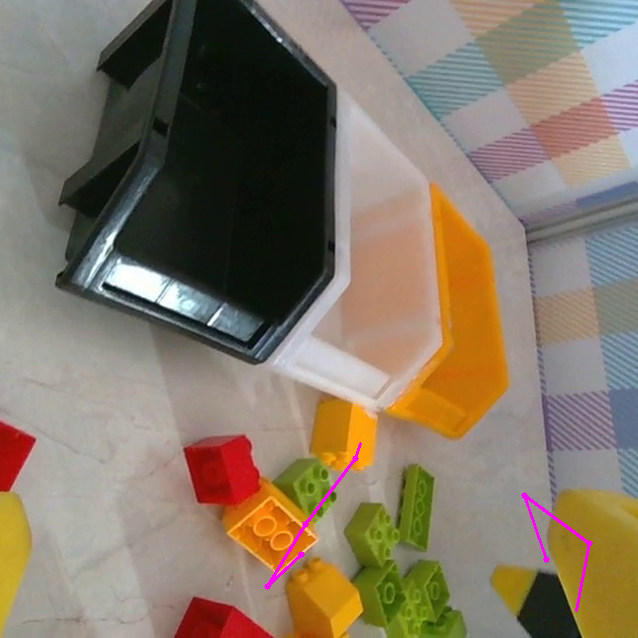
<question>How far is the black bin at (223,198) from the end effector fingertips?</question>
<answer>roughly 10.9 inches</answer>
